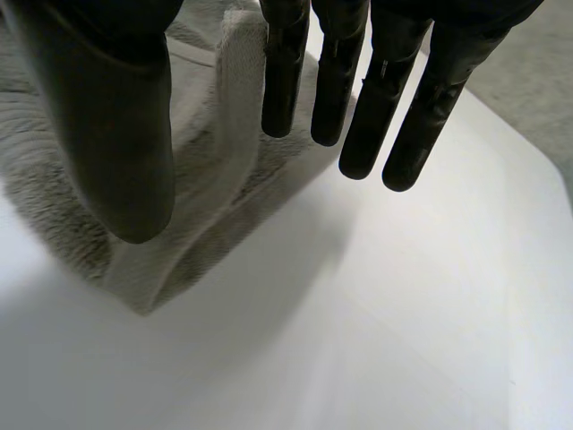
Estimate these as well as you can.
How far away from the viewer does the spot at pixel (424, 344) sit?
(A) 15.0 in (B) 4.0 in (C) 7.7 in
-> C
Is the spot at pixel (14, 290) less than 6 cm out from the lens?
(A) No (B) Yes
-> A
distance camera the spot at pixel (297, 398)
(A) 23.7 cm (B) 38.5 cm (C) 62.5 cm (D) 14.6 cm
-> D
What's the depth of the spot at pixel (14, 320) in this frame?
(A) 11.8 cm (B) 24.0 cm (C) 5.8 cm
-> A
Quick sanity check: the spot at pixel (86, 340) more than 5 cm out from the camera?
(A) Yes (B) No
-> A
